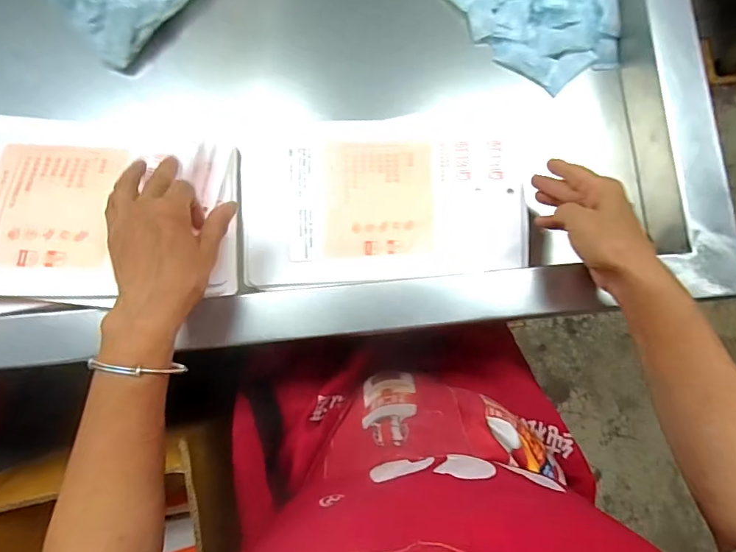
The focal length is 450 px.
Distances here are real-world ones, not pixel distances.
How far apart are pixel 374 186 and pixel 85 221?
0.876 ft

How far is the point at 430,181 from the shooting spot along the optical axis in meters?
0.455

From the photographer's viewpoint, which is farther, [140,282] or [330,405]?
[330,405]

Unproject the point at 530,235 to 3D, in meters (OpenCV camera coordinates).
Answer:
(0.167, -0.041, 0.450)

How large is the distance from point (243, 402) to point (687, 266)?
0.474m

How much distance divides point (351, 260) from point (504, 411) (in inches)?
8.54

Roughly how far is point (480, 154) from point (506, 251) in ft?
0.334

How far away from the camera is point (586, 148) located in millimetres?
509

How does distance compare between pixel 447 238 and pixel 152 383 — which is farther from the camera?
pixel 447 238

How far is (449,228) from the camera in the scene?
1.483 feet

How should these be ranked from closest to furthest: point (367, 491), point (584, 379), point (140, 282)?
point (367, 491)
point (140, 282)
point (584, 379)

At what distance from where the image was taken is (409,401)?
0.478 m

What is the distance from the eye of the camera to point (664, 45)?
419 millimetres

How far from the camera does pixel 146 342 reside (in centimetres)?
32.0

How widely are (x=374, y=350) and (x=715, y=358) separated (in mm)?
349

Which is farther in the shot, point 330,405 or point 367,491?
point 330,405

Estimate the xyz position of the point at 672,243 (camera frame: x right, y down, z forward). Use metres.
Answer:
(0.297, -0.032, 0.424)

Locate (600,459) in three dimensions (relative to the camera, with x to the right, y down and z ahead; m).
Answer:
(0.548, 0.431, 1.028)

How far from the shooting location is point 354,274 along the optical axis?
0.459 m

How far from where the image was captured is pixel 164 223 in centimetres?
33.7

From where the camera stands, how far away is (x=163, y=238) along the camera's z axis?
33.5 cm

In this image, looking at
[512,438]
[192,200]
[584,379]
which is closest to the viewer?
[192,200]

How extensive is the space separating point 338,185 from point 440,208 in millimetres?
107
